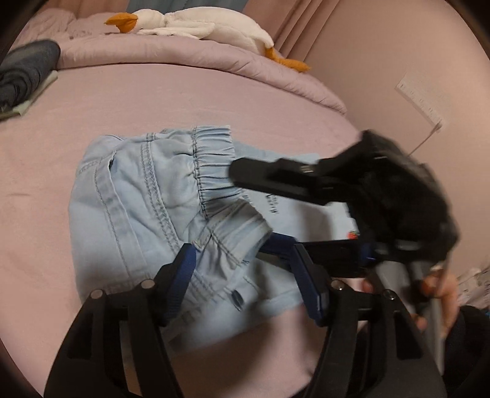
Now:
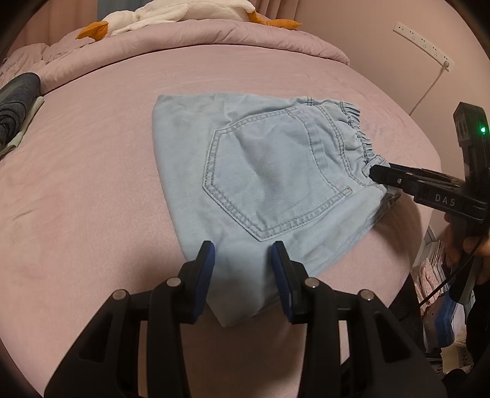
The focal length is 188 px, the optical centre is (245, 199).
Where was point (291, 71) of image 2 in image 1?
[293, 117]
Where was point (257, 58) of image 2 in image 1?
[265, 98]
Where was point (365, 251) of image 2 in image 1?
hidden
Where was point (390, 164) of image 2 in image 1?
moved
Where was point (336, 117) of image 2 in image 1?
hidden
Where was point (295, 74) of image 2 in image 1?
[296, 121]
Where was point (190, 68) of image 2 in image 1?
[205, 94]
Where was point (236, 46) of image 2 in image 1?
[248, 80]
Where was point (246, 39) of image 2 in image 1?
[258, 74]
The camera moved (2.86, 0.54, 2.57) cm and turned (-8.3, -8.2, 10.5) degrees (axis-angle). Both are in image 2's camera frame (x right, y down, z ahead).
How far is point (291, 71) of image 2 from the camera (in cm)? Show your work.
Match in image 1: (293, 117)
Lens distortion: too large to triangulate
Depth by eye ≈ 34.8 cm
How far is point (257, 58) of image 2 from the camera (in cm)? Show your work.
Match in image 1: (265, 98)
Lens distortion: too large to triangulate
Depth by eye ≈ 36.2 cm
